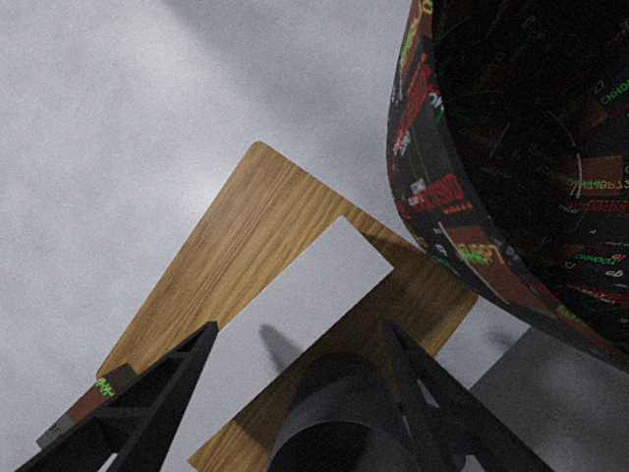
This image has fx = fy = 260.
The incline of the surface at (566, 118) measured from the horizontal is 70 deg.
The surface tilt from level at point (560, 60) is 75 deg.
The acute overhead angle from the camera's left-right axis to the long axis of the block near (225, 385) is 44 deg.
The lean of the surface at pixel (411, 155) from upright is 2 deg.
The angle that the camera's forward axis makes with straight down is 6 deg.
